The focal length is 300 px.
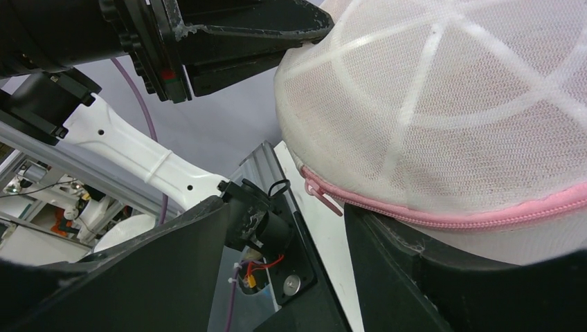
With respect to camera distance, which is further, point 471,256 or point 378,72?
point 378,72

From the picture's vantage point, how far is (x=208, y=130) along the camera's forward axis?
0.67 meters

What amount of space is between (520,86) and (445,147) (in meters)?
0.03

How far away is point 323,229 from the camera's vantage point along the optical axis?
45.2 centimetres

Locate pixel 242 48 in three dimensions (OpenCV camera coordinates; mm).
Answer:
(-22, -54, 138)

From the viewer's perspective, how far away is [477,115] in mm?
93

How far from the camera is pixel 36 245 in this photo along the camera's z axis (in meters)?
2.38

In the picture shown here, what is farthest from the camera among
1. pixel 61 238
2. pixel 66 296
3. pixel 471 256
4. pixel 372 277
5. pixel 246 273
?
pixel 61 238

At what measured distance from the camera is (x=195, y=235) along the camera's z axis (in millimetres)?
103

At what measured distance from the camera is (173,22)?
11.8 cm

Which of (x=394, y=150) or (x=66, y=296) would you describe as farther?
(x=394, y=150)

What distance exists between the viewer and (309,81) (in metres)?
0.13

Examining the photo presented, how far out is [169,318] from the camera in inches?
3.20

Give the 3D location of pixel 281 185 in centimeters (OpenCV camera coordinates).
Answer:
(-1.9, 3.7, 58.1)

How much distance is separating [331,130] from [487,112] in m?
0.05

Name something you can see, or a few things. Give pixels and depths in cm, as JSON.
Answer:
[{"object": "pink zipper", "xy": [450, 220], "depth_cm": 9.5}, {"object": "bag", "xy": [450, 104], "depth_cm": 9.8}]

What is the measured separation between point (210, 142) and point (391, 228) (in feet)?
2.09

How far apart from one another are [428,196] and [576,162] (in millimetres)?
39
